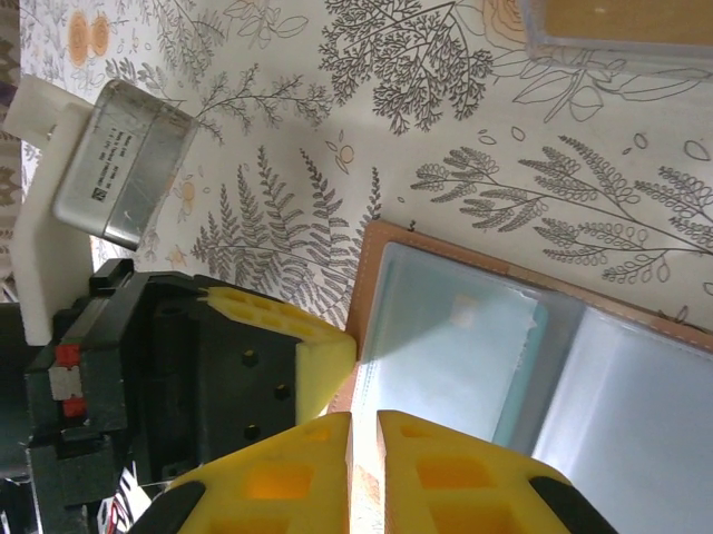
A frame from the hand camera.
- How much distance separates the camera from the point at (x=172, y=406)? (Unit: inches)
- About 5.6 inches from the camera.
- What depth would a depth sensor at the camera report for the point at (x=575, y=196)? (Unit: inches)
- It's 5.2 inches away.
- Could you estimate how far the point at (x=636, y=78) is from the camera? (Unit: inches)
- The point at (x=636, y=78) sits about 4.7 inches away.
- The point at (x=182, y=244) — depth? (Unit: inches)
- 10.8 inches.
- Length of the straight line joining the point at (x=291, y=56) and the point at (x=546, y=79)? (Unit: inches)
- It's about 4.6 inches.
